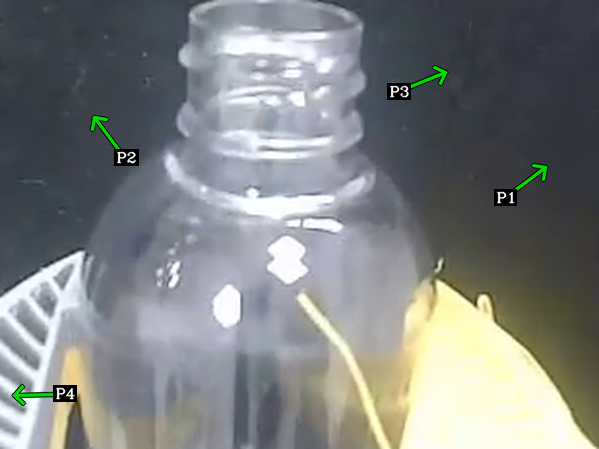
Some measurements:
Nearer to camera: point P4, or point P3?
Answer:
Point P4 is closest.
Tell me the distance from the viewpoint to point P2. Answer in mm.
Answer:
188 mm or so.
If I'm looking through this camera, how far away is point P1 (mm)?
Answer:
215 mm from the camera.
